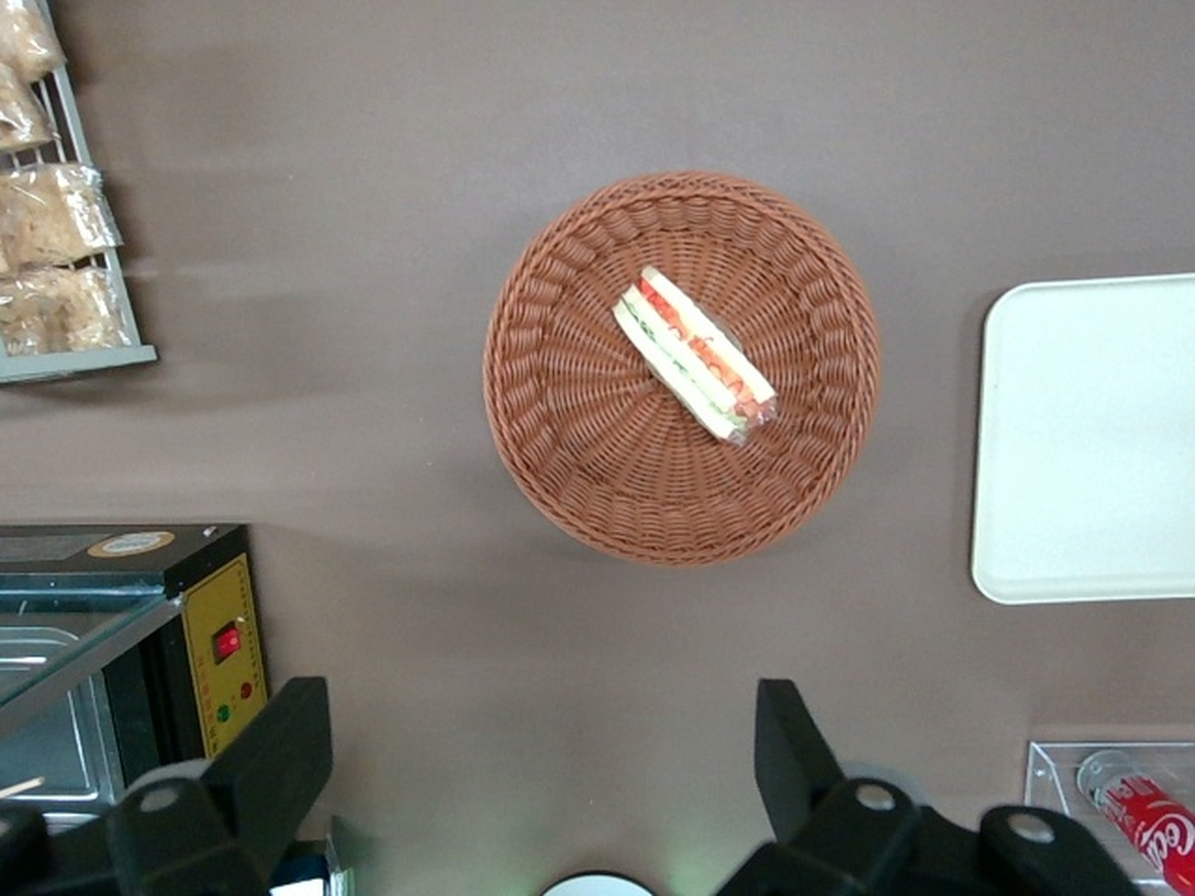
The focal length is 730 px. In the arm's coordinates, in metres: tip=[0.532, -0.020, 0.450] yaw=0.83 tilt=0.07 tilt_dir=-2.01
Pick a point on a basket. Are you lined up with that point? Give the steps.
Basket: at (594, 439)
Spot straight below the gripper: (619, 422)
Gap right in the image ~ -0.020 m
Gap up in the image ~ -0.015 m
Image right, in the arm's axes = (cos(yaw), sin(yaw)) = (cos(0.83), sin(0.83)) = (0.675, 0.738)
Image up, in the arm's axes = (-sin(yaw), cos(yaw)) = (-0.738, 0.675)
Move = gap right * image right + gap up * image up = -0.020 * (0.675, 0.738) + (-0.015) * (-0.738, 0.675) = (-0.002, -0.025) m
New position = tip + move = (0.532, -0.020) + (-0.002, -0.025) = (0.530, -0.045) m
Length of the move = sqrt((-0.002)**2 + (-0.025)**2) = 0.025 m
Lined up (within 0.02 m)? 0.025 >= 0.02, so no
